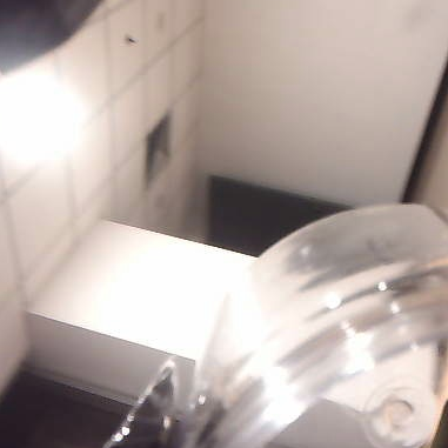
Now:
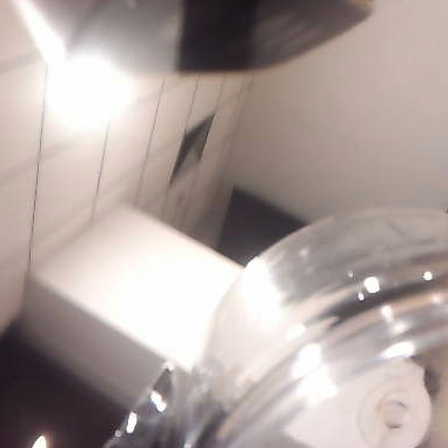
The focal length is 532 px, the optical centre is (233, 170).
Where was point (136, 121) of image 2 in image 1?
[94, 136]
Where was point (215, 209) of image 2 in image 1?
[197, 202]
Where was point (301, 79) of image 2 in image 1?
[247, 55]
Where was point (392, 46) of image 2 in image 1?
[326, 2]
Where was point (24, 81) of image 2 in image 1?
out of view
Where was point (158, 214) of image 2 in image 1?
[140, 222]
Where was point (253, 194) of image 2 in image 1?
[230, 178]
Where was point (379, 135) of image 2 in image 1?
[335, 91]
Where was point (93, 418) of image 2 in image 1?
hidden
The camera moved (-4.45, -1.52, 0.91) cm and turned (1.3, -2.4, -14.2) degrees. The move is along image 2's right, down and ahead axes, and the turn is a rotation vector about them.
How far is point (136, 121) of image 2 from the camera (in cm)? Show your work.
In image 1: (94, 136)
Lens distortion: small
Corrected for the turn = (94, 136) rotated by (-1.3, 2.4, 14.2) degrees = (128, 118)
Shift in x = 128 - 136 = -8 px, too small to triangulate
Estimated depth ~ 305.3 cm
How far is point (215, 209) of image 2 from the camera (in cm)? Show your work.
In image 1: (197, 202)
Lens distortion: small
Corrected for the turn = (197, 202) rotated by (-1.3, 2.4, 14.2) degrees = (211, 207)
Shift in x = 211 - 215 = -4 px, too small to triangulate
Estimated depth ~ 522.7 cm
